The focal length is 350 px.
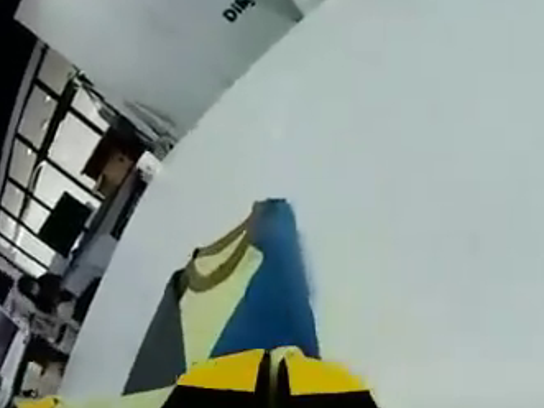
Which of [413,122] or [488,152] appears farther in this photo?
[413,122]

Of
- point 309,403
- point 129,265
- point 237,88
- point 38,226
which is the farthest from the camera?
point 38,226

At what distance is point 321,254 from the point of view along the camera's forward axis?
259 millimetres

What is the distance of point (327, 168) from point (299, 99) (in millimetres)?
215

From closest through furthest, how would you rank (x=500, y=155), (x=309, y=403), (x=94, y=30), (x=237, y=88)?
(x=309, y=403), (x=500, y=155), (x=237, y=88), (x=94, y=30)

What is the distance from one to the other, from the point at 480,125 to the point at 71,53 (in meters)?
3.203

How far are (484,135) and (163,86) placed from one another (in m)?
2.897

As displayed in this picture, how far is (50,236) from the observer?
2670 millimetres

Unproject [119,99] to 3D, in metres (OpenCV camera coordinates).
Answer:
(-1.245, -0.850, 2.558)

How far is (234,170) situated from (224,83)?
7.961 ft

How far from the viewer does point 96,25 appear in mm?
2361

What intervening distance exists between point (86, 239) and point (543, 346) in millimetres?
3005

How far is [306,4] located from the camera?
3.802 ft

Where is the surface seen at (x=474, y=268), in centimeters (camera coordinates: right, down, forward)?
(10.3, 3.4, 15.4)

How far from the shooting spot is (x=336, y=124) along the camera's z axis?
1.201ft

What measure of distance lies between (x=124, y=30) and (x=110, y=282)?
95.49 inches

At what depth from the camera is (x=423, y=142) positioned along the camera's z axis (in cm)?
24.0

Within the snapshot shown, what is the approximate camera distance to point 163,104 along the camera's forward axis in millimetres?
2798

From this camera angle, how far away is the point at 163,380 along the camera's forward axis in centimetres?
31.1

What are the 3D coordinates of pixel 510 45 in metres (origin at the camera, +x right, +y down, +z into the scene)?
(0.192, -0.125, 0.210)

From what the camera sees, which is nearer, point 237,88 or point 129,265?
point 129,265

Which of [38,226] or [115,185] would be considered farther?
[38,226]

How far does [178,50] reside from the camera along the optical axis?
101.10 inches
